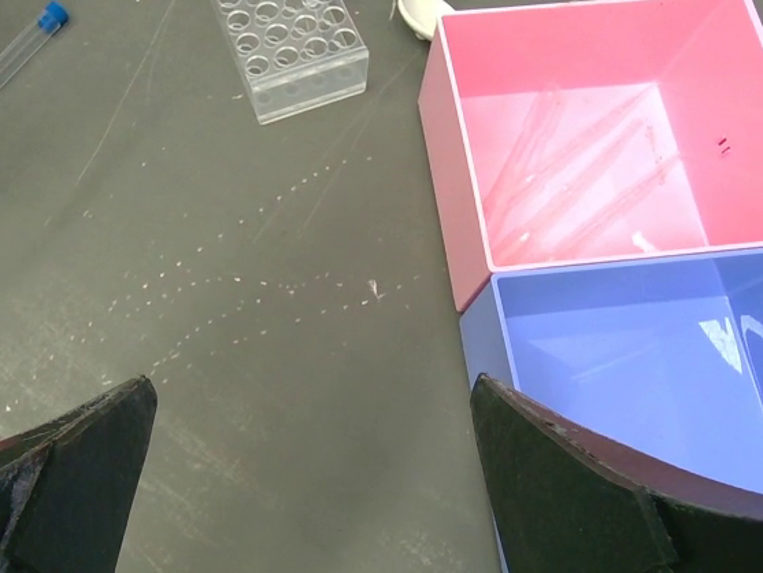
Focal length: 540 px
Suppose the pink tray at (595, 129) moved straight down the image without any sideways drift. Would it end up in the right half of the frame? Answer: yes
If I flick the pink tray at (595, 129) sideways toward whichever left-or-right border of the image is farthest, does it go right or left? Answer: left
